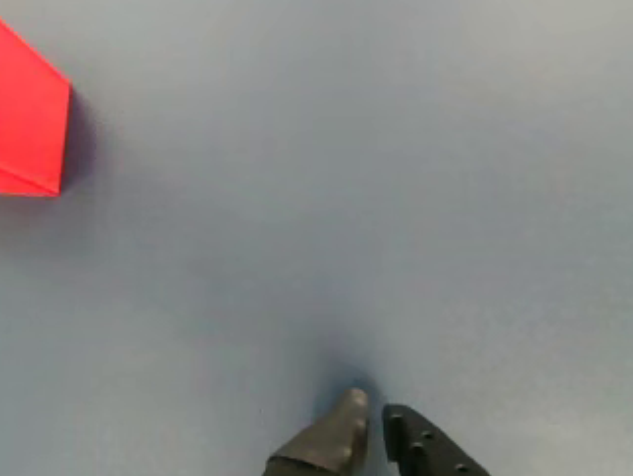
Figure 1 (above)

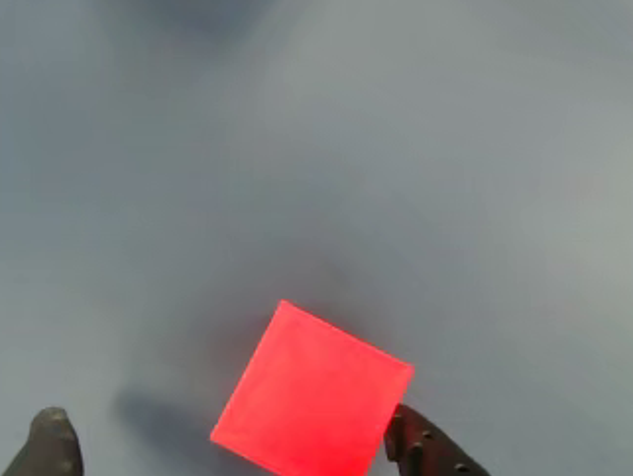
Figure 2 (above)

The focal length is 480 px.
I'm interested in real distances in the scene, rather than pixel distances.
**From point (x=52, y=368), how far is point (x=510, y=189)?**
Roughly 0.158 metres.

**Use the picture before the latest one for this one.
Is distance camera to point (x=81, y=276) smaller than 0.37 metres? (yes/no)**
Yes.

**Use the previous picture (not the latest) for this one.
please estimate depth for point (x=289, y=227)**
Roughly 0.152 metres.

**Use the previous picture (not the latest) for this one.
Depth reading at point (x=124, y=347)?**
Roughly 0.147 metres.

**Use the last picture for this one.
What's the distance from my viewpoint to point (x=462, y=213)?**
Roughly 0.166 metres.

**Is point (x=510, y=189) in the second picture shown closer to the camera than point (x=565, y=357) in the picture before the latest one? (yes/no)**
No.

